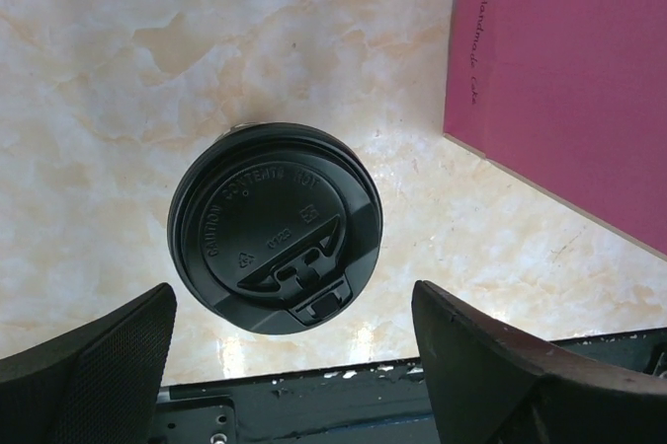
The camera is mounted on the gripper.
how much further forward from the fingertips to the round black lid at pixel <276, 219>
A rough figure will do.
3 cm
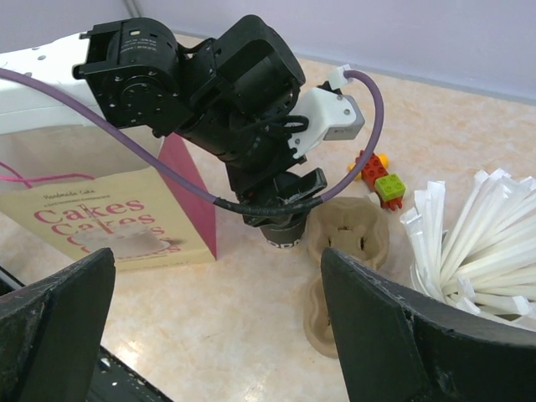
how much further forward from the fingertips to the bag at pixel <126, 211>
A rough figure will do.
19 cm
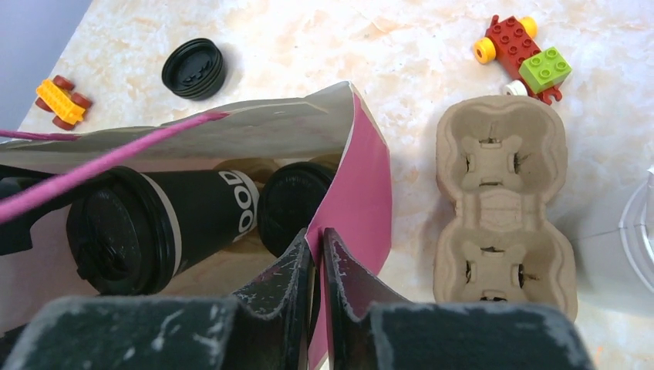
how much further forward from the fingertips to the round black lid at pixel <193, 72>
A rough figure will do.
36 cm
